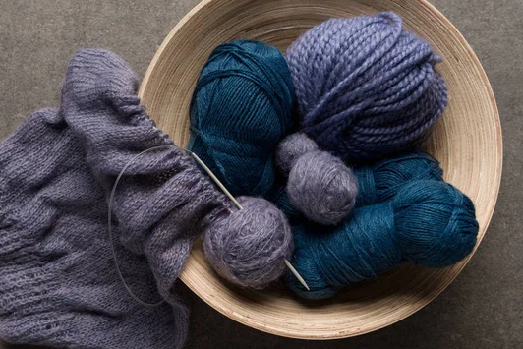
Can you estimate how far the knitting needle at [241, 207] is from the teal yarn thread at [385, 239]? Answer in cm.
11.0 centimetres
Work out how far the teal yarn thread at [385, 239] is from the camera's viewpoint. Answer in cm.
60.4 centimetres
Does the knitting needle fall at a range of less than 90 centimetres from the camera? (yes/no)
yes
Who's closer to the camera, pixel [46, 305] or pixel [306, 188]?
pixel [306, 188]
please estimate depth for the lavender yarn ball at [365, 87]
Answer in cm.
60.2 centimetres
What depth does the camera see pixel [371, 113] at? Answer in cm.
61.0 centimetres
